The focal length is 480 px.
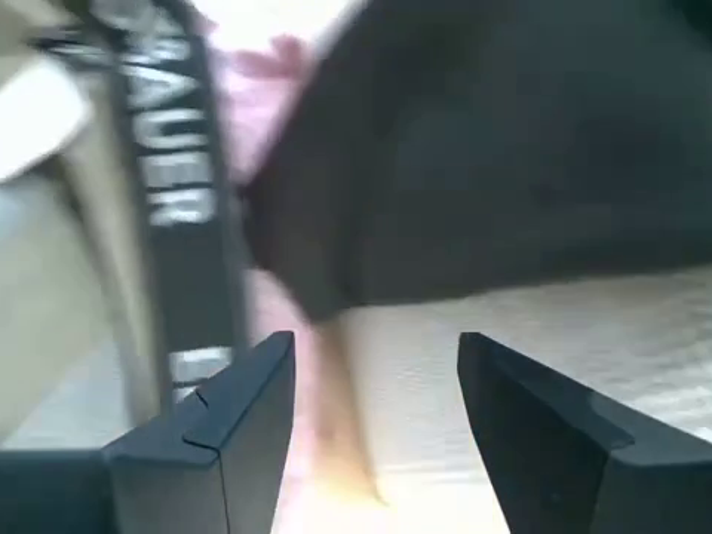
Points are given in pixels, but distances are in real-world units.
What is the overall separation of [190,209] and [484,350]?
147 mm

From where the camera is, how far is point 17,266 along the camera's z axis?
0.17 metres

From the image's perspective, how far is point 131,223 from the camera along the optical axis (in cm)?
19.5

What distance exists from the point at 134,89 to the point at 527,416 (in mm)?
185

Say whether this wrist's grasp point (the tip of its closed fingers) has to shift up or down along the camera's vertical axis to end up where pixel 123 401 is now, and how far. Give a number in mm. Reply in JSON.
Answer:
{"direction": "down", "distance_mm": 36}

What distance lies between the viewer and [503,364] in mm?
87

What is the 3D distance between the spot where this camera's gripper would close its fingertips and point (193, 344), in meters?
0.12

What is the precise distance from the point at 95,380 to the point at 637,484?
0.618ft

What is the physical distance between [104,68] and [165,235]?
0.07 meters

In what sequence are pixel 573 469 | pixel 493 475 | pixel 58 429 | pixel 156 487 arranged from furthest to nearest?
1. pixel 58 429
2. pixel 493 475
3. pixel 573 469
4. pixel 156 487

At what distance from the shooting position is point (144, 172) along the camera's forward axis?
192 millimetres

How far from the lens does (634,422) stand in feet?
0.22

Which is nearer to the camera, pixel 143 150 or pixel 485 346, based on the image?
pixel 485 346

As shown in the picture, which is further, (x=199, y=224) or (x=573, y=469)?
(x=199, y=224)

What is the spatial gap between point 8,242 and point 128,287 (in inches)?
1.83

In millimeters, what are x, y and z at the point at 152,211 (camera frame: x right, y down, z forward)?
(-85, -23, 196)

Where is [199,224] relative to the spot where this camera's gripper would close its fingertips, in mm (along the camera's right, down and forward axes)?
(-71, -37, 91)

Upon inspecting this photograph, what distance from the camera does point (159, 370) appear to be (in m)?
0.20

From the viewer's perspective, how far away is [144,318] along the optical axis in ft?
0.66

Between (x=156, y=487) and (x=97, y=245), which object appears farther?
(x=97, y=245)

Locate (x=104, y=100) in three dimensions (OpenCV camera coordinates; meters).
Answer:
(-0.099, -0.066, 0.184)

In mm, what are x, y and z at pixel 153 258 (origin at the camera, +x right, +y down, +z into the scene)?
(-86, -3, 199)

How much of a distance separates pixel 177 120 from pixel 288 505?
0.601 ft

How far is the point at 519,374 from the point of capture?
82 millimetres

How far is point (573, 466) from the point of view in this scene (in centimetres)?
6.5

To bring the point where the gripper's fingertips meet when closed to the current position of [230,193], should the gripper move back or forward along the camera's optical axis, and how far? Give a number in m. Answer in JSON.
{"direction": "forward", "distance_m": 0.093}

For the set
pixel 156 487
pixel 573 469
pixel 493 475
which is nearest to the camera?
pixel 156 487
